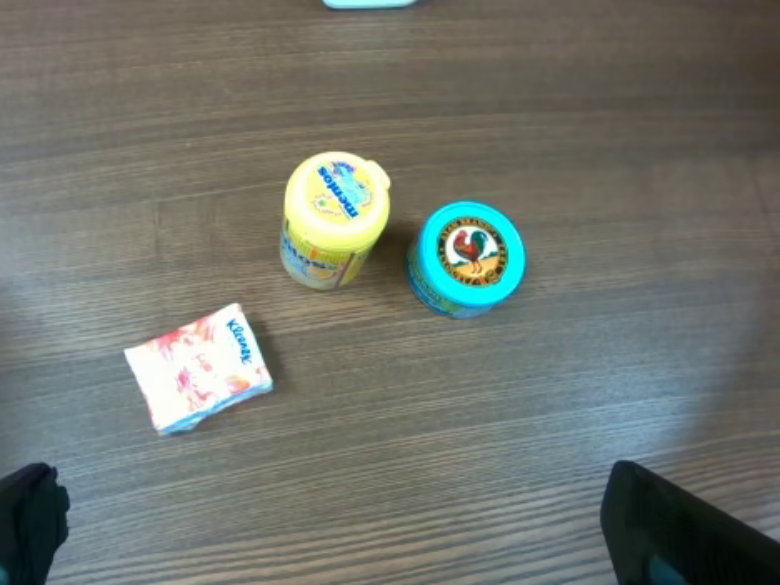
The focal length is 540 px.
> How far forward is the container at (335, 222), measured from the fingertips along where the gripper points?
approx. 0.200 m
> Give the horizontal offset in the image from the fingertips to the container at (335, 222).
right 0.001 m
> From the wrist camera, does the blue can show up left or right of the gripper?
right
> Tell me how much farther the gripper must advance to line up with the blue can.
approx. 0.263 m
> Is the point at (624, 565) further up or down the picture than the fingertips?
down
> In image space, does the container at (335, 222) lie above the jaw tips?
yes
